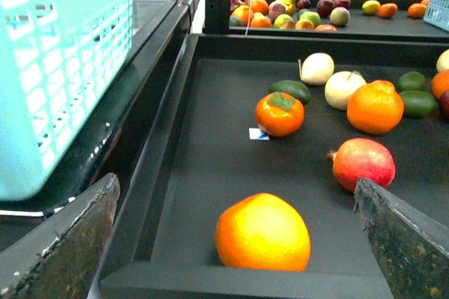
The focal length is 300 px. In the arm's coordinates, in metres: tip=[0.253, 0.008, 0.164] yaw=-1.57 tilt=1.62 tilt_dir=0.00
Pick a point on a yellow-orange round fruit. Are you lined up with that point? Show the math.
Yellow-orange round fruit: at (262, 233)
Spot straight below the gripper: below the picture
Gap right in the picture ≈ 0.048 m
Gap up in the picture ≈ 0.125 m
Picture right, in the arm's axes = (cos(yaw), sin(yaw)) = (cos(-1.57), sin(-1.57)) = (0.001, -1.000)
Picture up, in the arm's axes = (-sin(yaw), cos(yaw)) = (1.000, 0.001)
Move = gap right × picture right + gap up × picture up = 0.048 × (0.001, -1.000) + 0.125 × (1.000, 0.001) = (0.125, -0.048) m
Target = tip + move = (0.253, 0.008) + (0.125, -0.048) = (0.378, -0.040) m
Distance to move = √(0.125² + (-0.048)²) = 0.134 m
Lined up (within 0.02 m)? 0.134 ≥ 0.02, so no
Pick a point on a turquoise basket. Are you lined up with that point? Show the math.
Turquoise basket: at (39, 53)
Spot straight below the gripper: below the picture
Gap right in the picture ≈ -0.114 m
Gap up in the picture ≈ 0.103 m
Picture right, in the arm's axes = (cos(yaw), sin(yaw)) = (cos(-1.57), sin(-1.57)) = (0.001, -1.000)
Picture up, in the arm's axes = (-sin(yaw), cos(yaw)) = (1.000, 0.001)
Move = gap right × picture right + gap up × picture up = -0.114 × (0.001, -1.000) + 0.103 × (1.000, 0.001) = (0.103, 0.114) m
Target = tip + move = (0.253, 0.008) + (0.103, 0.114) = (0.356, 0.122) m
Distance to move = √(0.103² + 0.114²) = 0.154 m
Lined up (within 0.02 m)? 0.154 ≥ 0.02, so no
